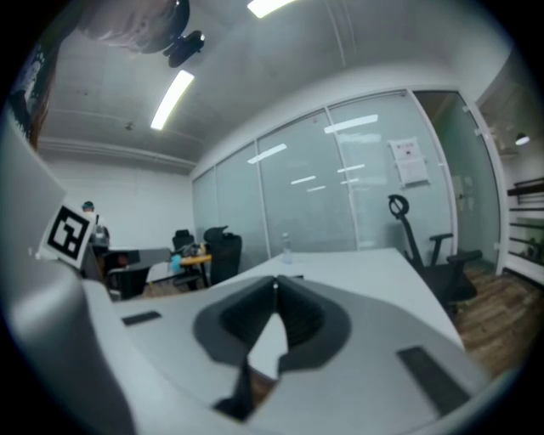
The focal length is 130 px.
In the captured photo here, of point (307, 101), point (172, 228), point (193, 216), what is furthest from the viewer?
point (193, 216)

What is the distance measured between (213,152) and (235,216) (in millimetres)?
1568

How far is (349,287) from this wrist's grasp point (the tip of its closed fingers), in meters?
0.556

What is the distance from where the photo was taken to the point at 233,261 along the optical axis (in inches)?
38.73

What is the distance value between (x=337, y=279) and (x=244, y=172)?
1.876m

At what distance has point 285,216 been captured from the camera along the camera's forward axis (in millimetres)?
1575

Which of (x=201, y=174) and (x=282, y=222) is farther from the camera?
(x=201, y=174)

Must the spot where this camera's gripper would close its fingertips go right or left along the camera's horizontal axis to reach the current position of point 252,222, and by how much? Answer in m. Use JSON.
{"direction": "left", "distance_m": 0.342}

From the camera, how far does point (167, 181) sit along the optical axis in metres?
2.636

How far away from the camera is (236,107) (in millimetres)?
2072

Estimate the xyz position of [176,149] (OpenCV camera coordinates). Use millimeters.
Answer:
(-2819, -1868, 2853)

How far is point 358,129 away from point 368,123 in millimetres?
140

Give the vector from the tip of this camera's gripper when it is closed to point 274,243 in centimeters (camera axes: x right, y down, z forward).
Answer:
(-0.2, 32.5, 155.2)

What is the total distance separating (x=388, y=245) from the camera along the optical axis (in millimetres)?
979

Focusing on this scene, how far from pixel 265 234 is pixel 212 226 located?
1329 mm

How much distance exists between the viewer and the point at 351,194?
3.833 ft

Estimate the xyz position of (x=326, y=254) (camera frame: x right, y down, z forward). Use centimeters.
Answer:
(43.1, 33.5, 101.1)

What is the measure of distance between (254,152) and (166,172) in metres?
2.653

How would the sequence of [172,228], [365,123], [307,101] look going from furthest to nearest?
1. [172,228]
2. [307,101]
3. [365,123]

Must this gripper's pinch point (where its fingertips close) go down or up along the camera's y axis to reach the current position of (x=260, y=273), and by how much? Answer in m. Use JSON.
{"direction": "down", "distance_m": 0.334}

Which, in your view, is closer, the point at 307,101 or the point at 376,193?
the point at 376,193

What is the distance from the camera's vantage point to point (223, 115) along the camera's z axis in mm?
2282

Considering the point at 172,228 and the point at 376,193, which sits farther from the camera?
the point at 172,228

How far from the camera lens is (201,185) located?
267.5 centimetres

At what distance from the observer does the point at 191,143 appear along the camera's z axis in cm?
286.1

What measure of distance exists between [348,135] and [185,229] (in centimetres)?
362.8

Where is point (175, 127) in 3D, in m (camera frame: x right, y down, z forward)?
(-2.347, -2.061, 2.181)
